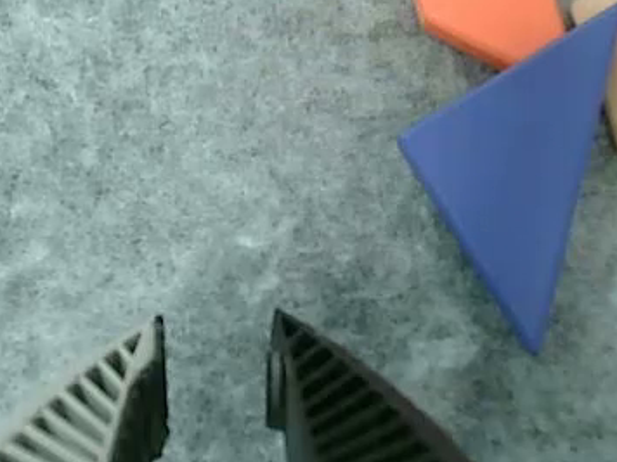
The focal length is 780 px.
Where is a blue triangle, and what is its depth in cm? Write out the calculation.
Pixel: (498, 158)
Endpoints: (403, 135), (581, 179)
Apparent size = sqrt((581 - 403)**2 + (179 - 135)**2) = 183 px
Actual size ~ 3.3 cm
Distance from the camera = focal length * actual size / apparent size = 780 * 3.3 / 183 = 14.1 cm
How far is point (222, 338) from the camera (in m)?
0.151
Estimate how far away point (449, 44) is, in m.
0.160
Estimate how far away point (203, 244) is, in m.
0.155
